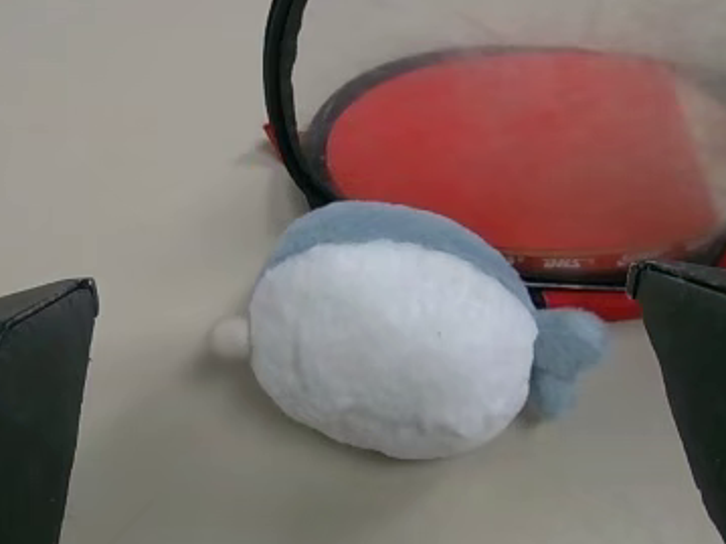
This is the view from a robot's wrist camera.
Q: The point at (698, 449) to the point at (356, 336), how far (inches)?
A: 4.1
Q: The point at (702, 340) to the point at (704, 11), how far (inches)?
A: 5.4
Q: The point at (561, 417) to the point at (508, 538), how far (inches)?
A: 1.6
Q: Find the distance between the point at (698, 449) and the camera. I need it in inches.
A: 3.8
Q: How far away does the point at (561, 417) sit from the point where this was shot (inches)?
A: 9.3
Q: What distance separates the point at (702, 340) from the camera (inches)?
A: 3.8
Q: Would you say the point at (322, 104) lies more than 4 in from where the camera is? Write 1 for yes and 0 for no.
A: 1
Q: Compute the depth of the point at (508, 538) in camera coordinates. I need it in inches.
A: 8.4
